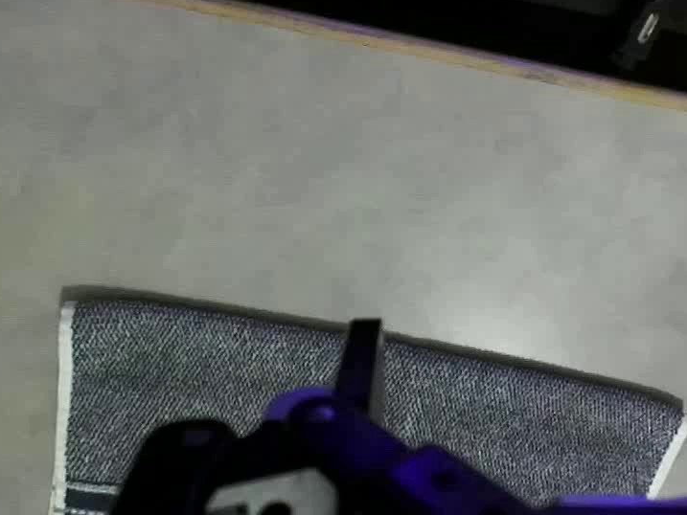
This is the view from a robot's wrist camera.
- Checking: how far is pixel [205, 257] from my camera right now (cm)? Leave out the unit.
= 49.0
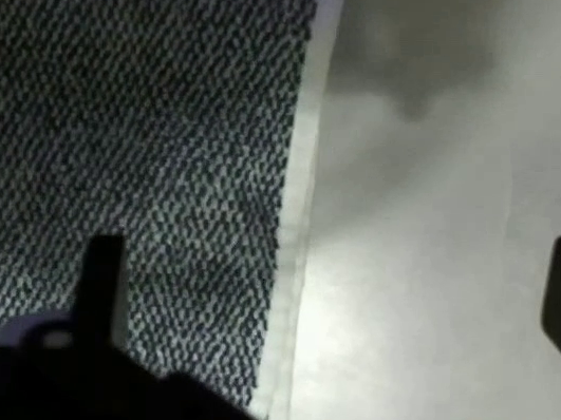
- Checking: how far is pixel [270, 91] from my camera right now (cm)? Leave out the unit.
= 23.4
